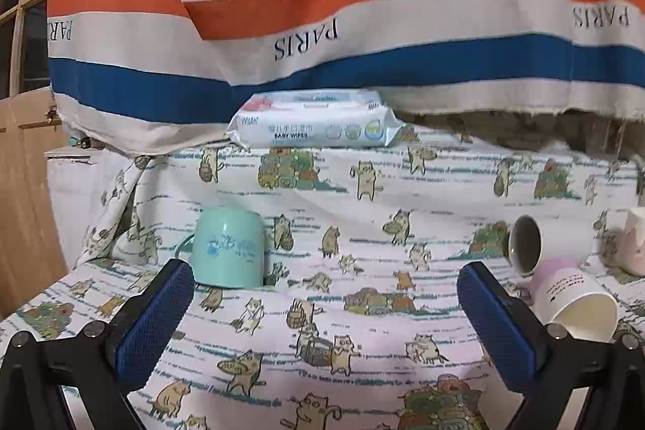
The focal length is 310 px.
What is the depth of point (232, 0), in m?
0.372
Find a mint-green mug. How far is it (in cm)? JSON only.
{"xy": [224, 250], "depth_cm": 32.3}
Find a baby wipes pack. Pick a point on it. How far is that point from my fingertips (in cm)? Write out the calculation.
Where the fingertips would meet: pixel (323, 253), depth: about 13.1 cm
Baby wipes pack: pixel (343, 117), depth: about 37.8 cm
Ahead = object depth - fingertip depth = 37.8 - 13.1 = 24.7 cm
Right of the fingertips: about 2.4 cm
Down from the fingertips: about -10.1 cm
Distance = sqrt(ahead^2 + right^2 + down^2) = sqrt(24.7^2 + 2.4^2 + (-10.1)^2) = 26.8 cm
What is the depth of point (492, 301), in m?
0.079
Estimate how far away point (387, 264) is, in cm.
40.1
